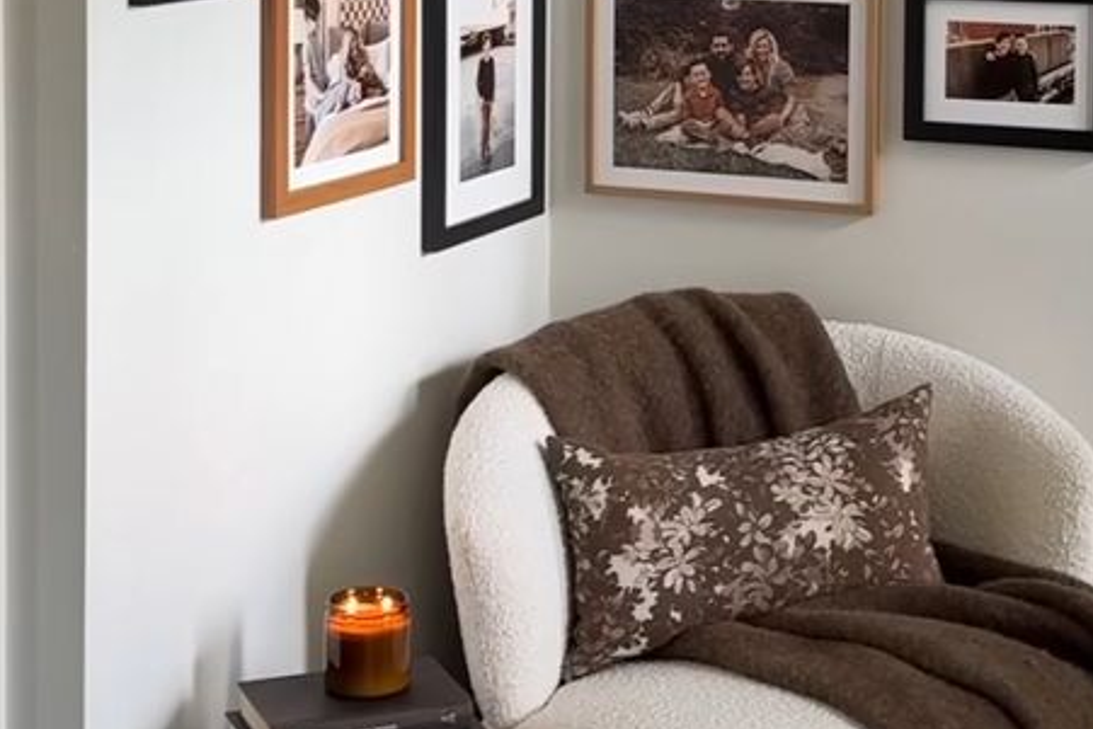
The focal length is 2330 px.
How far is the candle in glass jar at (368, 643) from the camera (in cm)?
242.2
